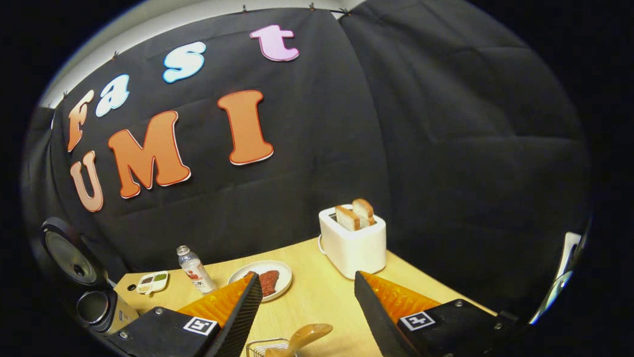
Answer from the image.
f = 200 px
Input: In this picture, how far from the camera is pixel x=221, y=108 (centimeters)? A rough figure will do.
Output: That's 61 centimeters.
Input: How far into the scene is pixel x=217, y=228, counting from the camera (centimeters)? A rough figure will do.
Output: The depth is 66 centimeters.
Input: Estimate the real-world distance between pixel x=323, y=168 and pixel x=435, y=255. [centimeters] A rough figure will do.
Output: Around 64 centimeters, point to point.
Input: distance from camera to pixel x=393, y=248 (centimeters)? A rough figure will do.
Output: Maybe 86 centimeters.
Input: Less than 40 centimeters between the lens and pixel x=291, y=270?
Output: no
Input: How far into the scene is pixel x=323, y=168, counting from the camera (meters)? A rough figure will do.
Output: 0.77 meters.
